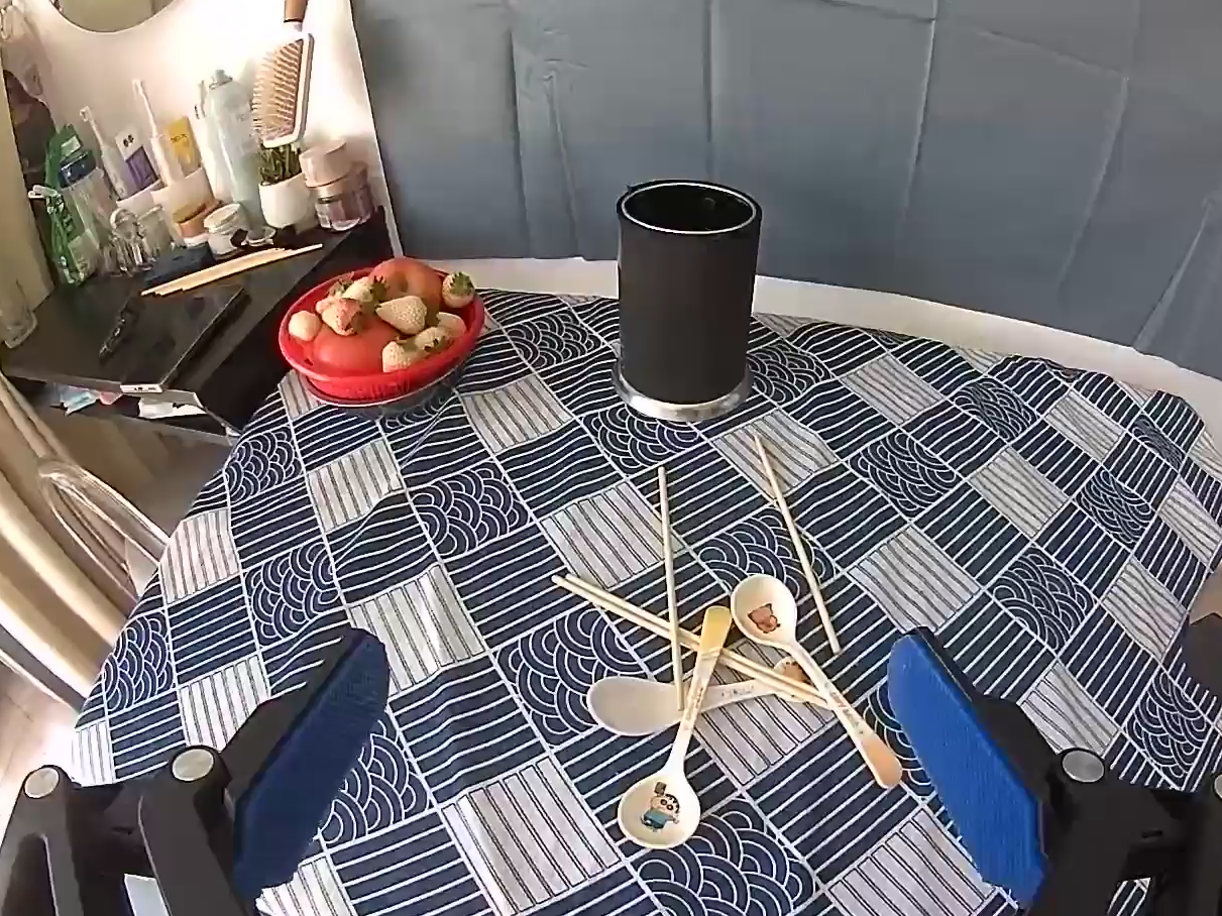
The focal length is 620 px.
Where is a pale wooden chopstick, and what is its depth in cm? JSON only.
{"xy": [779, 497], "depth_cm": 43.3}
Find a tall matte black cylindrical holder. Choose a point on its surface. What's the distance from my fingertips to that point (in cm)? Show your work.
Where the fingertips would meet: pixel (632, 621), depth ≈ 13.1 cm
Tall matte black cylindrical holder: pixel (689, 238), depth ≈ 39.1 cm
Ahead = object depth - fingertip depth = 39.1 - 13.1 = 26.0 cm
Right of the fingertips ≈ 3.7 cm
Down from the fingertips ≈ -18.0 cm
Distance = √(ahead² + right² + down²) = √(26.0² + 3.7² + (-18.0)²) = 31.8 cm
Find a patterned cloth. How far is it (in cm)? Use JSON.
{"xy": [1048, 516], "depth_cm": 41.4}
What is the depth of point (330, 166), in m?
0.579
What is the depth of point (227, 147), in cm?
57.0
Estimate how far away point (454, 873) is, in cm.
26.1
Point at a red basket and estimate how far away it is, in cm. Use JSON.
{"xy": [353, 388], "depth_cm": 43.9}
